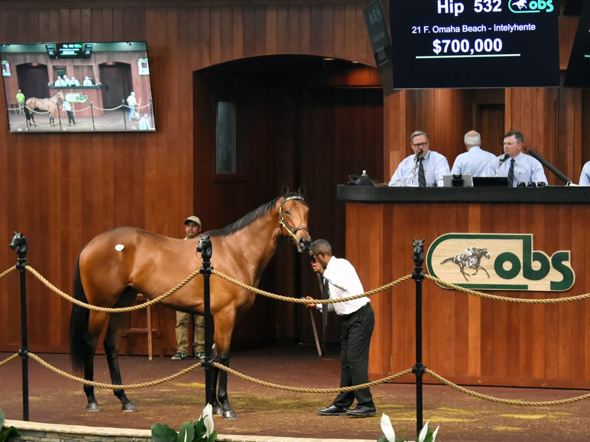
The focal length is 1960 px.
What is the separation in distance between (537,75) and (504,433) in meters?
4.44

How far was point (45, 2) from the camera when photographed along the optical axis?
809 inches

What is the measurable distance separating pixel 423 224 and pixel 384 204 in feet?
1.37

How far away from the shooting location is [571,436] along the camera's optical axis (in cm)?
1358

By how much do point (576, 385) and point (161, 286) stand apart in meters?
3.81

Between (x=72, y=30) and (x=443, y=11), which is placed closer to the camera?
(x=443, y=11)

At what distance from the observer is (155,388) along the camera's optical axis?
17267 mm

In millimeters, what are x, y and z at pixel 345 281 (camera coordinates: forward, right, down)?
(14685, 377, 453)

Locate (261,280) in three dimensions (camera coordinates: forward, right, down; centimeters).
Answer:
(2203, -38, 67)

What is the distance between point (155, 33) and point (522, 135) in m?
4.33

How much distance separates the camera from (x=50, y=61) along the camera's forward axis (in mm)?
20327

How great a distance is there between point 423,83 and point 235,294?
3002 millimetres

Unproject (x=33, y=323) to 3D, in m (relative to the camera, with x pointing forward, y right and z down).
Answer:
(20.91, -2.79, 1.10)

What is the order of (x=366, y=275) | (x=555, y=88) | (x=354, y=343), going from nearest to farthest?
(x=354, y=343) → (x=366, y=275) → (x=555, y=88)

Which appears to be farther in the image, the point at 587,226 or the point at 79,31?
the point at 79,31

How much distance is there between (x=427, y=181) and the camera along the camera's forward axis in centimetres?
1885

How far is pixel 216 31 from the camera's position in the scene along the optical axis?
20.2 metres

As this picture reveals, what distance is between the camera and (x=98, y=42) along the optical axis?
20081 millimetres

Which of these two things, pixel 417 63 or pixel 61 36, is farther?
pixel 61 36

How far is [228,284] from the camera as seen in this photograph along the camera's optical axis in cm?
1557

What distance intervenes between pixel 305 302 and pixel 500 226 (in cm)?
445

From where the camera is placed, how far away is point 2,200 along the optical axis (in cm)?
2096

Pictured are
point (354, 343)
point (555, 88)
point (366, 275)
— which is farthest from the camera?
point (555, 88)
